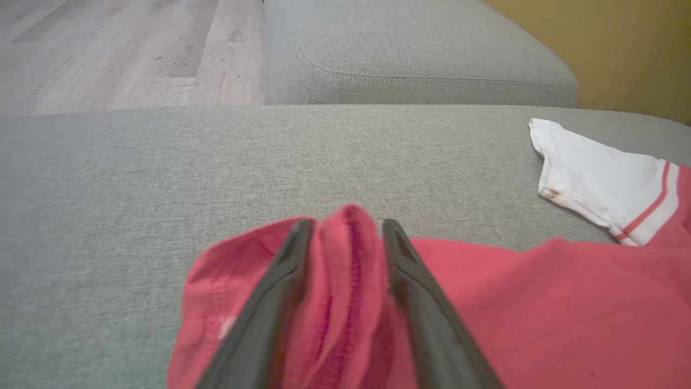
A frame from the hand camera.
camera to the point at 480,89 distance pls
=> about 410 millimetres
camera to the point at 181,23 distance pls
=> about 1138 millimetres
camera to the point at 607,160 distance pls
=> about 217 millimetres
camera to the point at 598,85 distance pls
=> about 495 millimetres
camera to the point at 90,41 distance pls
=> about 950 millimetres
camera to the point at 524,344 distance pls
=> about 92 millimetres
